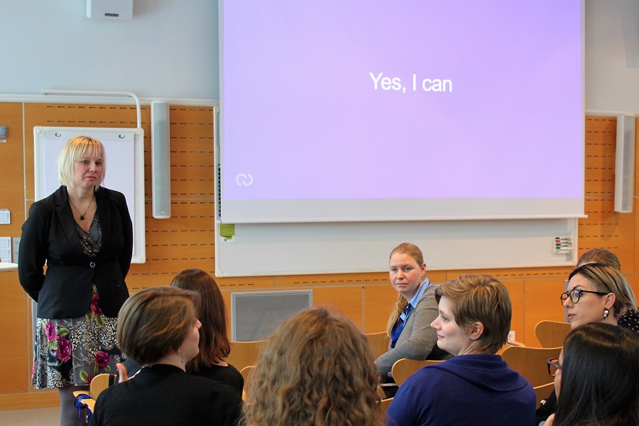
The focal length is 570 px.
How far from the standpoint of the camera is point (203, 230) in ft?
15.1

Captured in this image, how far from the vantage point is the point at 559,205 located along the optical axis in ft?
16.8

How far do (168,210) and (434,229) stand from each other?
2.23 meters

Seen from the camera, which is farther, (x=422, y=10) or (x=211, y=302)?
(x=422, y=10)

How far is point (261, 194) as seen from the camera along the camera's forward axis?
179 inches

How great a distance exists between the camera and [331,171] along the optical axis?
15.3ft

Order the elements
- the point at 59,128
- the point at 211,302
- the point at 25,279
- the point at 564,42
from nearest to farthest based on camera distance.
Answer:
the point at 211,302, the point at 25,279, the point at 59,128, the point at 564,42

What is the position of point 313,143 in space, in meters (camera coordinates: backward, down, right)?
(-4.64, -0.57, -0.05)

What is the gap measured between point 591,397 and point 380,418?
514mm

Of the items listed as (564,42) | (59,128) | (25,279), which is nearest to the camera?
(25,279)

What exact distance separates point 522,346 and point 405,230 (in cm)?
217

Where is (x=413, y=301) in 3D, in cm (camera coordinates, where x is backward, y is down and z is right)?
(-304, 47, 50)

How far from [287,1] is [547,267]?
3.28 m

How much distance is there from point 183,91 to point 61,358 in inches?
101

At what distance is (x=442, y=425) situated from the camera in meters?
1.59

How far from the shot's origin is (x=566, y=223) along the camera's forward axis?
5211 millimetres

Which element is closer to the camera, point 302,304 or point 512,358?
point 512,358

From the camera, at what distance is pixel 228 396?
60.4 inches

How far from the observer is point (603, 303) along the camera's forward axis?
233 centimetres

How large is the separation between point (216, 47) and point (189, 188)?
117cm

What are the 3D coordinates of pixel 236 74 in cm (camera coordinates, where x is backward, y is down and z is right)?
(-448, -109, -65)

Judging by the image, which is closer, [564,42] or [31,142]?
[31,142]

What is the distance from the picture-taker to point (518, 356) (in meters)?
2.67
